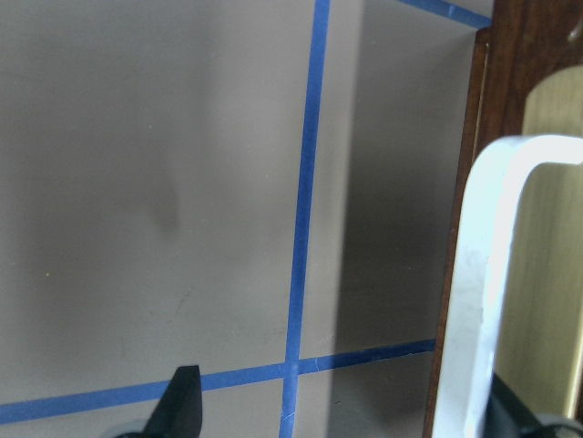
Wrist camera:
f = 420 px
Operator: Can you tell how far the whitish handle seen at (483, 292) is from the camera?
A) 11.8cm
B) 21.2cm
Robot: A)
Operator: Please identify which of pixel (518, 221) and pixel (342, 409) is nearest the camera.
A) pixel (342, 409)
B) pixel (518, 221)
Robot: B)
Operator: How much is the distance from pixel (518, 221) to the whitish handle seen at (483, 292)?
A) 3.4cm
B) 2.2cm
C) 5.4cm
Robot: C)
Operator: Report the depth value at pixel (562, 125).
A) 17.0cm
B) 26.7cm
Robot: A)
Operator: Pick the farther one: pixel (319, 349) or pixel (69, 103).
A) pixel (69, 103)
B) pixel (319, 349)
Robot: B)
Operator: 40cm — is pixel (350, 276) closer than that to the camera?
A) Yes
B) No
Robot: A)
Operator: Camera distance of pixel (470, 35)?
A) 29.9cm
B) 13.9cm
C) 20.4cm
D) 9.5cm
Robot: A)
